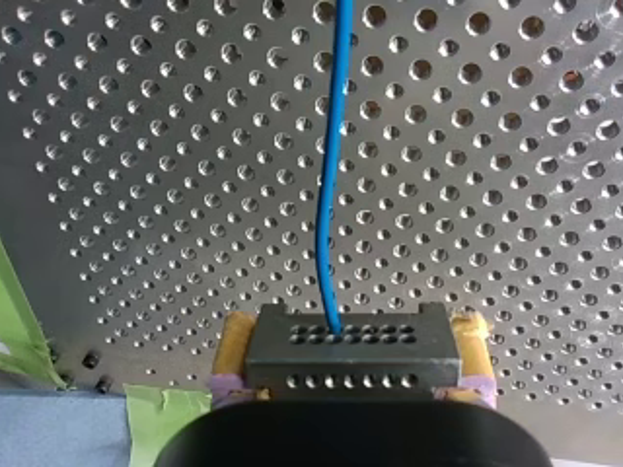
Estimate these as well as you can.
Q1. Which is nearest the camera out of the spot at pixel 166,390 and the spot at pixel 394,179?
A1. Going with the spot at pixel 394,179.

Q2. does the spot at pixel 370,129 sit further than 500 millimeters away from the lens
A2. no

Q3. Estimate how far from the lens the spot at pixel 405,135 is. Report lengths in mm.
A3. Somewhere near 261 millimeters.

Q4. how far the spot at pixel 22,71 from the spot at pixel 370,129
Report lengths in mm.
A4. Around 161 millimeters.

